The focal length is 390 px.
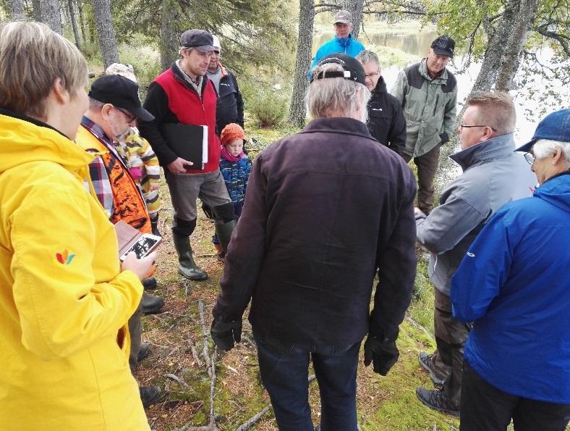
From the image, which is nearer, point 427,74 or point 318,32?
point 427,74

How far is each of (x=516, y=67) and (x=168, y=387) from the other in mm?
7150

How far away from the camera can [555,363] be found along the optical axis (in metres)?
1.85

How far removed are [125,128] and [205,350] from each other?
1795 mm

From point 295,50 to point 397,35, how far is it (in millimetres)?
34680

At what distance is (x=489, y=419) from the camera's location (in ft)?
6.86

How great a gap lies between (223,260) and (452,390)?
106 inches

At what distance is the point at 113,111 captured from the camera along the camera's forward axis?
2385 millimetres

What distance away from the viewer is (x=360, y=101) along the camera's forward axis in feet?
6.03

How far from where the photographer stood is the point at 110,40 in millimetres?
7766

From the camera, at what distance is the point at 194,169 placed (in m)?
3.75

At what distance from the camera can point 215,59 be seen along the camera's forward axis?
16.9ft

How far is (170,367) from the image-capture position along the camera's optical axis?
2.99 m

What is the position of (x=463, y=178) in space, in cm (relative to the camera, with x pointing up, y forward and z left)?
(24, 252, -115)

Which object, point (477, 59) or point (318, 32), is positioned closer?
point (477, 59)

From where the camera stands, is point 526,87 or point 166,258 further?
point 526,87

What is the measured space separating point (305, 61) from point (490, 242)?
30.6 feet

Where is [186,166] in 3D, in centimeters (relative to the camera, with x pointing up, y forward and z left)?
(46, 371, 94)

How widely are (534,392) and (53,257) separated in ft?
7.11

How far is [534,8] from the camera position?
610 centimetres

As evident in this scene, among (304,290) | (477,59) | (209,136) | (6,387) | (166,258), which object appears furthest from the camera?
(477,59)

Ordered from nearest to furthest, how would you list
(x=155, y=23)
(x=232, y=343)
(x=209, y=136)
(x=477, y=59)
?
(x=232, y=343) < (x=209, y=136) < (x=477, y=59) < (x=155, y=23)

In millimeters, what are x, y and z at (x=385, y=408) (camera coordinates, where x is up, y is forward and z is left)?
(-1452, 2938, -762)
